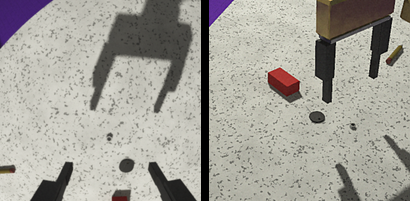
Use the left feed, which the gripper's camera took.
<question>Please determine how far apart the marker at (3,171) and the surface at (118,19) are. (in cm) Use a full sentence.</question>
<answer>Measured point to point, the marker at (3,171) and the surface at (118,19) are 39.5 cm apart.</answer>
<question>Compute the depth of the key at (125,168) in camera coordinates. (in cm) Use a full sentence.</question>
<answer>In camera coordinates, the key at (125,168) has a depth of 23.1 cm.</answer>
<question>Now find how far the nut at (109,140) is from the key at (125,168). (in cm) Use a full sentence.</question>
<answer>distance from the key at (125,168) to the nut at (109,140) is roughly 6.3 cm</answer>
<question>How far back from the lens is the nut at (109,140)? (in cm) Use a full sentence.</question>
<answer>Seen from the camera, the nut at (109,140) lies at a depth of 23.0 cm.</answer>
<question>The surface at (197,18): less than 50 cm from camera? Answer yes or no.</question>
<answer>Yes</answer>
<question>How far is the surface at (184,147) from me, looking through this camera? (in cm) Use a full sentence.</question>
<answer>The surface at (184,147) sits 22.5 cm from the camera.</answer>
<question>Could you work out the distance between the surface at (50,98) and the surface at (197,18)? (in cm) Use a full sentence.</question>
<answer>In the real scene, the surface at (50,98) and the surface at (197,18) are separated by 33.3 cm, point to point.</answer>
<question>Camera distance of the surface at (135,194)? (in cm) Use a full sentence.</question>
<answer>The camera sees the surface at (135,194) at a depth of 23.7 cm.</answer>
